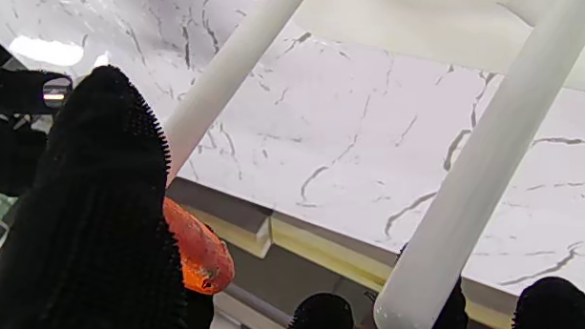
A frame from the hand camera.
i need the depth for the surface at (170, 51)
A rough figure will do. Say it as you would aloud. Thirty-nine centimetres.
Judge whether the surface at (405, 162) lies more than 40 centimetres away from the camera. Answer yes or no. No.
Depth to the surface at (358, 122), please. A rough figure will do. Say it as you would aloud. Thirty-one centimetres.
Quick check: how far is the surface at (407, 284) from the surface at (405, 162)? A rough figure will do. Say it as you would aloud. Twenty-four centimetres.
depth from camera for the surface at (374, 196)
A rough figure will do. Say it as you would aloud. Thirty-nine centimetres.
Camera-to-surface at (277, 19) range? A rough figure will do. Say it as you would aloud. Fourteen centimetres.
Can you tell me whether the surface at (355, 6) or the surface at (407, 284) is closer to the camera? The surface at (407, 284).
